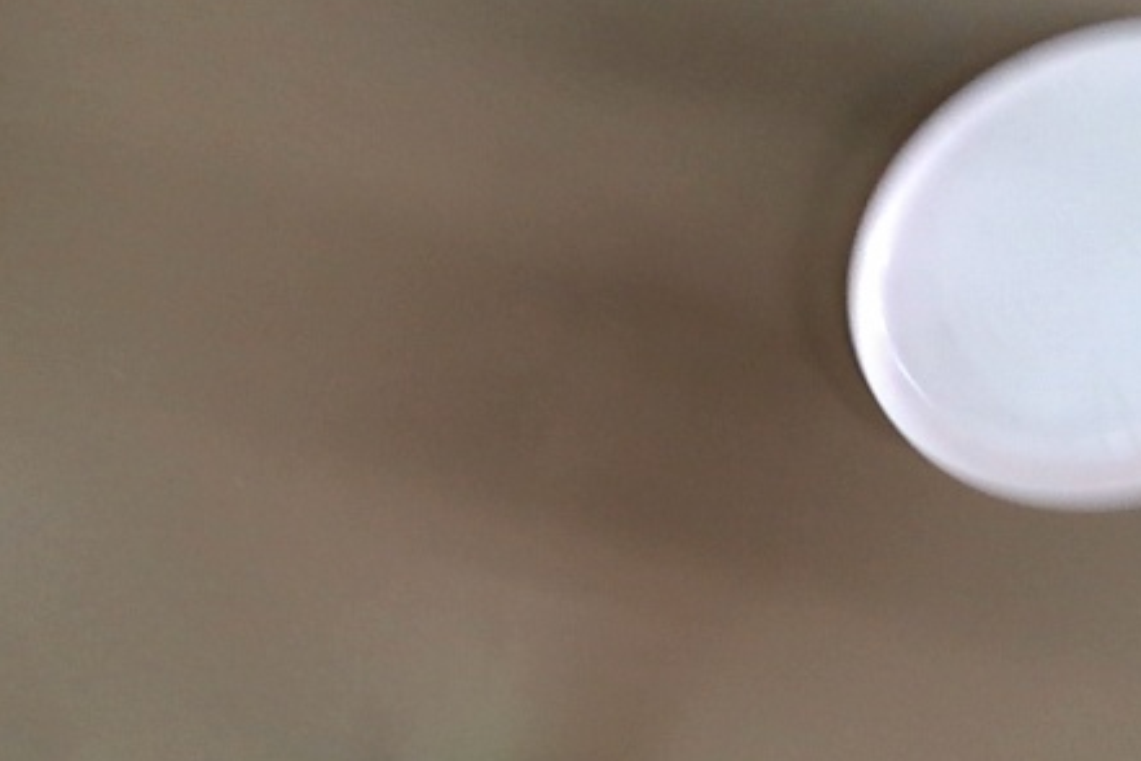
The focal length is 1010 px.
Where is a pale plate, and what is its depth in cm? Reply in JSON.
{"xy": [1134, 254], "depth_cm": 37.4}
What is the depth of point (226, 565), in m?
0.540
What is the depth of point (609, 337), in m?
0.431
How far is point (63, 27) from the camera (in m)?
0.400
